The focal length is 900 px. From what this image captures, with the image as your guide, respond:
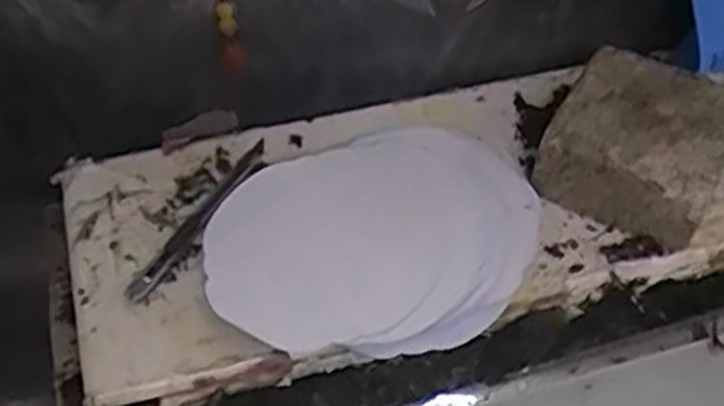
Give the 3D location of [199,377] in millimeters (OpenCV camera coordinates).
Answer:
(-87, 94, 483)

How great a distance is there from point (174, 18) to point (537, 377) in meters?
0.307

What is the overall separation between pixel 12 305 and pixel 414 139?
0.332 m

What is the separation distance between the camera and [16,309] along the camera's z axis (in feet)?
2.236

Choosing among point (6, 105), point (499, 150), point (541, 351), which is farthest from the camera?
point (6, 105)

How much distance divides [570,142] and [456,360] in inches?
5.56

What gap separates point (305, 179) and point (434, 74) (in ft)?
0.413

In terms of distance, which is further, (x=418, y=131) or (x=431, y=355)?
(x=418, y=131)

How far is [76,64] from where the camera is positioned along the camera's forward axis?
26.48 inches

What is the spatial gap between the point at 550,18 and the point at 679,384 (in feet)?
0.850

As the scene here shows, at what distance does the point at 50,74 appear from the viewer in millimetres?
676

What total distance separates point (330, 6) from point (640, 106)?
0.202 metres

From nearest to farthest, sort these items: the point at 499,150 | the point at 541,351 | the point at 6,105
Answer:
the point at 541,351 → the point at 499,150 → the point at 6,105

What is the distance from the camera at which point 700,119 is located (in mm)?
522

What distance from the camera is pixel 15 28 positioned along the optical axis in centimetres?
59.5

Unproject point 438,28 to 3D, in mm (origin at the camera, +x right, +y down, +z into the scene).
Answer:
(50, -113, 580)

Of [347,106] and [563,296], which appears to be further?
[347,106]

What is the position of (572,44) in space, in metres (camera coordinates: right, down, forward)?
(0.148, -0.111, 0.628)

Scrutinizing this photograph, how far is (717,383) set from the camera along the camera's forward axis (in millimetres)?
476

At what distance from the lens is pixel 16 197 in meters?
0.742

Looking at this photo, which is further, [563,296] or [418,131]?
[418,131]

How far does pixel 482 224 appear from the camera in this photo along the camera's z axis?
521 millimetres

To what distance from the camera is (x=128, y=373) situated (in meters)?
0.479
